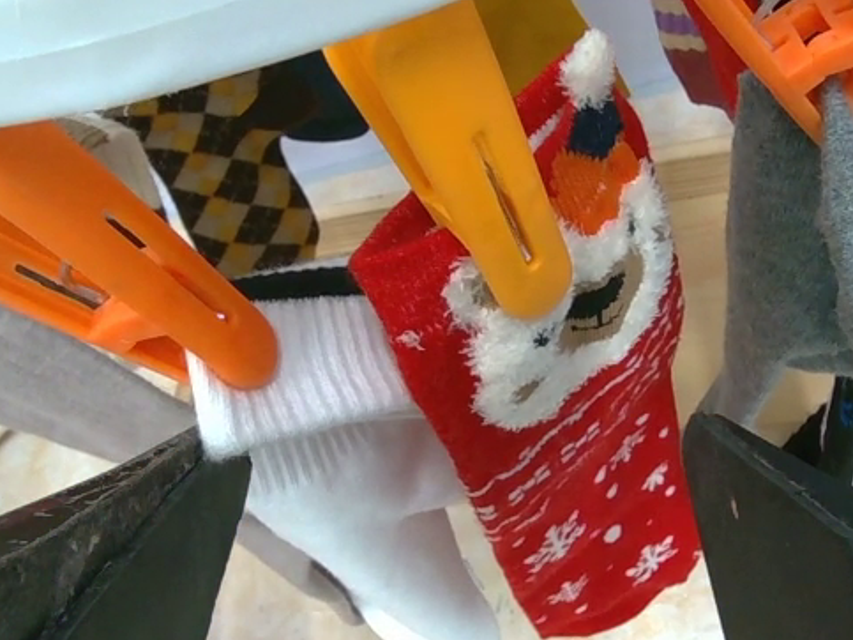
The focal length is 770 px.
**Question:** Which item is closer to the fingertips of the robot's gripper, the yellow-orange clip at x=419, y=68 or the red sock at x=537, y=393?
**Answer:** red sock

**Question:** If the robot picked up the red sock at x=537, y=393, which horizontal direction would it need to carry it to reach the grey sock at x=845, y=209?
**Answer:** right

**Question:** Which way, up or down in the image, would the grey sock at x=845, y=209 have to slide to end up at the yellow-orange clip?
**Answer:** up

